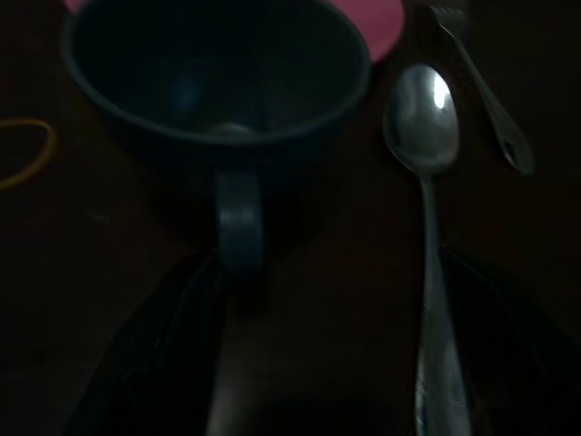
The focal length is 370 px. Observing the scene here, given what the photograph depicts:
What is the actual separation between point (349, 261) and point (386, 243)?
20 mm

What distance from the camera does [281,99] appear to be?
180mm

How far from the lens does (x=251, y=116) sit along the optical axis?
187 mm

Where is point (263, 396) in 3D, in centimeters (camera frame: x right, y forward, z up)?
(-1.0, 13.1, -6.3)

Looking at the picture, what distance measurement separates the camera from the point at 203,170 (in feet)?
0.386

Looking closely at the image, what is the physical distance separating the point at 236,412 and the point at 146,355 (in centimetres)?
7.6

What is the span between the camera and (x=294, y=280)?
155 millimetres

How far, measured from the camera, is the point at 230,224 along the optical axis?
111mm

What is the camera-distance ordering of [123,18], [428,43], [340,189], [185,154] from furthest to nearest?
[428,43], [340,189], [123,18], [185,154]

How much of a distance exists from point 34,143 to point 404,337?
7.33 inches

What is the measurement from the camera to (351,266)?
0.528ft

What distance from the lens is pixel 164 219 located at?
159mm

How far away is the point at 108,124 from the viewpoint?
4.35 inches

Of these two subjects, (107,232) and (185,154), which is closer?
(185,154)

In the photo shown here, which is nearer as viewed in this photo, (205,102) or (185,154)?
(185,154)

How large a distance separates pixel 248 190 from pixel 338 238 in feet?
0.216

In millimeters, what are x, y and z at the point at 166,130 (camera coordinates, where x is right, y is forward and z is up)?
(-35, 104, 24)

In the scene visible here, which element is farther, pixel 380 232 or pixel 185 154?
pixel 380 232

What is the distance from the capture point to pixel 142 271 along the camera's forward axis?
146 mm

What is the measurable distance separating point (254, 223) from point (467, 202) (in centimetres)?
12.3

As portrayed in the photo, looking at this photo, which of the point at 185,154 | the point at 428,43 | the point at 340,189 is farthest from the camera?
the point at 428,43

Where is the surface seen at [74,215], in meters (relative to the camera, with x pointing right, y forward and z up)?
(-0.092, 0.157, 0.000)

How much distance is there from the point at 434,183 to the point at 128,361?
0.167m
